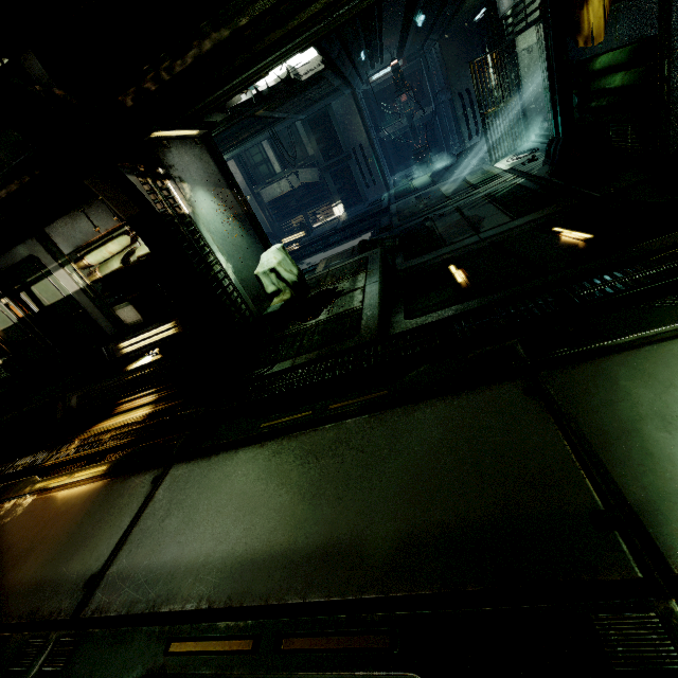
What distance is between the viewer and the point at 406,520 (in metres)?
2.02

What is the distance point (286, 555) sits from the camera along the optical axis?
7.12ft

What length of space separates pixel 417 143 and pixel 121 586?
18.2m

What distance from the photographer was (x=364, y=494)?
2293 millimetres

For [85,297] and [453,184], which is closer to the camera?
[85,297]

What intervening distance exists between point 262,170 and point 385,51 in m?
7.70

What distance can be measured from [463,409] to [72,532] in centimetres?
395

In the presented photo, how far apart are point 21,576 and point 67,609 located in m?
1.05

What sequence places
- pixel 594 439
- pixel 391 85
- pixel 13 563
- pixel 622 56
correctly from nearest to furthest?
pixel 594 439 < pixel 13 563 < pixel 622 56 < pixel 391 85

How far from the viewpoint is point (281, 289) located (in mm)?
5785

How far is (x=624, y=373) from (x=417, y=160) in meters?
16.7

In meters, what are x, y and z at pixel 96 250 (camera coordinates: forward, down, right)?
(6.63, -1.73, -4.74)

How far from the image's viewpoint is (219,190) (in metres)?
6.07

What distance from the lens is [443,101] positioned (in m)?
16.1

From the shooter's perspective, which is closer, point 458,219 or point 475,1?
point 458,219

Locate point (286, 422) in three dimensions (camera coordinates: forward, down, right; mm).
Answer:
(3271, 803, -506)

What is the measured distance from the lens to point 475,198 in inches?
354

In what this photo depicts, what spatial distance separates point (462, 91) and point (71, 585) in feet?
58.8

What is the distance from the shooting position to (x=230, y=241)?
19.3 feet

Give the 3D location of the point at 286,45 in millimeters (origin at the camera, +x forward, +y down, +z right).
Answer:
(4008, -3476, -620)

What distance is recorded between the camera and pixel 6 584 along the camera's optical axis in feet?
10.4

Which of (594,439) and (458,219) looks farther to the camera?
(458,219)

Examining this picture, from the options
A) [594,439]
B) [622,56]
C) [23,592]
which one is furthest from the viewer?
[622,56]
